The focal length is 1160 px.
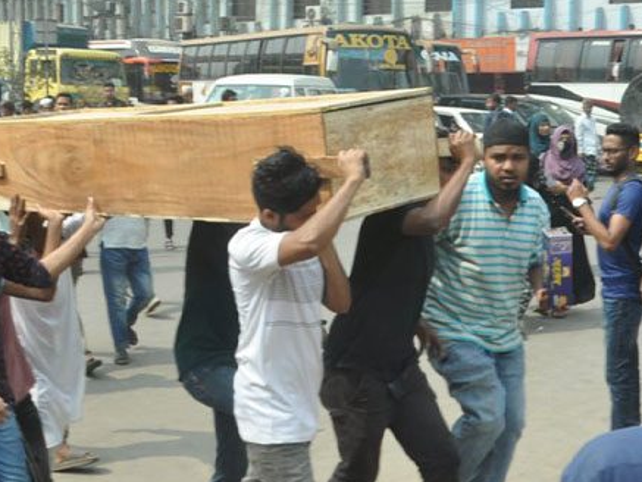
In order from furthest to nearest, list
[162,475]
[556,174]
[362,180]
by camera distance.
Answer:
[556,174] → [162,475] → [362,180]

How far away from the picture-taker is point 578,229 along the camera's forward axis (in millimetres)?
7834

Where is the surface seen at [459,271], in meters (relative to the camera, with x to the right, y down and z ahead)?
(0.55, 0.12, 4.68)

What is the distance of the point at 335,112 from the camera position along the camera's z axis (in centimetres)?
347

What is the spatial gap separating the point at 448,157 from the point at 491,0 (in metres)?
32.4

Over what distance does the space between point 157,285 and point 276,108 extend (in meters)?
7.64

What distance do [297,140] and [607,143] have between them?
273 cm

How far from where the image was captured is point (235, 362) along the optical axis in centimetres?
438

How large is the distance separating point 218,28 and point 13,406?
3857cm

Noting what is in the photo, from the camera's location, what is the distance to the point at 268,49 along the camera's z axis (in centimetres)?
2782

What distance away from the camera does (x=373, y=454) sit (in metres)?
4.20

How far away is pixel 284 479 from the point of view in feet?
12.1

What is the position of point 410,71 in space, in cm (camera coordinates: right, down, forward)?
(188, -357, 2433)

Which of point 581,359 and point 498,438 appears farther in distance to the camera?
point 581,359

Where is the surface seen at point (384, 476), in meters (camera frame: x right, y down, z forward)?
(0.31, 1.15, 5.74)

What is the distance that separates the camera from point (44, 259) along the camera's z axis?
4.01 meters

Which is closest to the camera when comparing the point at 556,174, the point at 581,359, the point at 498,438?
the point at 498,438

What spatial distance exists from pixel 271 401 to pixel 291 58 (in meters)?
23.4

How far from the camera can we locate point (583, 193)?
204 inches

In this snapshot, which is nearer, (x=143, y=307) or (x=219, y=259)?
(x=219, y=259)

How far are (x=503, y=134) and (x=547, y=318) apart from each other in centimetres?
498

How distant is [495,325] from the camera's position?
468 cm

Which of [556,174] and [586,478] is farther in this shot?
[556,174]
